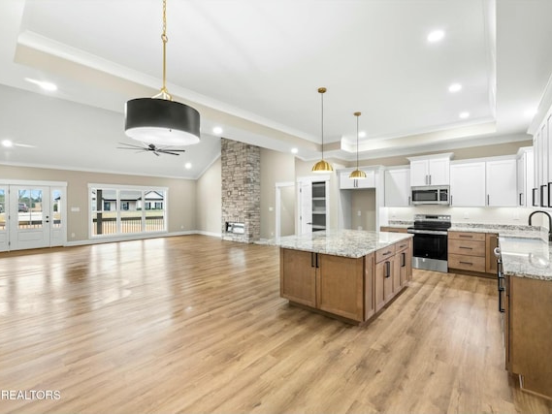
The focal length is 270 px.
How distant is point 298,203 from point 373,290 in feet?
14.9

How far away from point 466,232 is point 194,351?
5.01 m

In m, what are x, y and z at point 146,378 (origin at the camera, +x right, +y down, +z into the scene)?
(-1.02, 1.36, 2.14)

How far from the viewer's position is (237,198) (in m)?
9.70

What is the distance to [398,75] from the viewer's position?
337cm

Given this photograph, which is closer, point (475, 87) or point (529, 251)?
point (529, 251)

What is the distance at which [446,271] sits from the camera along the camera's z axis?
5.09 m

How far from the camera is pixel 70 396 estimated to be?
1.95m

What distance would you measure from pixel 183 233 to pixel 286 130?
8.19 meters

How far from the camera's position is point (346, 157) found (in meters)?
6.92

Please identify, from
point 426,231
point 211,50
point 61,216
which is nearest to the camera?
point 211,50

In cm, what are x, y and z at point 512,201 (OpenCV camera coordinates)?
(434, -10, 473)

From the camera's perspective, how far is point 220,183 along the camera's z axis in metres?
11.2

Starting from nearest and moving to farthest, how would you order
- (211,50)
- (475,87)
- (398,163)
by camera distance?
(211,50) < (475,87) < (398,163)

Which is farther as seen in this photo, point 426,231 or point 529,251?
point 426,231

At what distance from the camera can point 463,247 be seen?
4.92 m

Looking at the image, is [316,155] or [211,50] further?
[316,155]

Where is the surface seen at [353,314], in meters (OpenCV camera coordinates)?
(0.87, 1.20, 2.93)

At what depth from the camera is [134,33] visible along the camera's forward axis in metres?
2.65

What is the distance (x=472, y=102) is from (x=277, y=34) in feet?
11.5

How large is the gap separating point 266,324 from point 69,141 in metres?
8.20

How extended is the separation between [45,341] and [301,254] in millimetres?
2816

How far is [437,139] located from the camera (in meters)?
5.49
